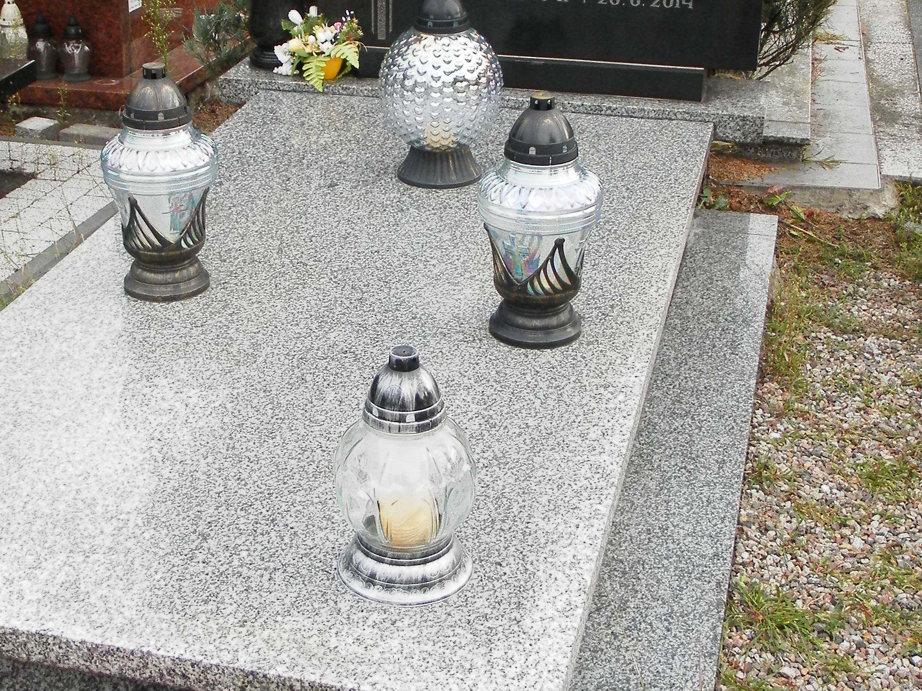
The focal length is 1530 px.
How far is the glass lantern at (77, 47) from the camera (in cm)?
429.8
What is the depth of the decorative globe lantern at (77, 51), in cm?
429.8
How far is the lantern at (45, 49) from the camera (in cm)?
431.2
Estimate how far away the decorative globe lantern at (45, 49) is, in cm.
431.2
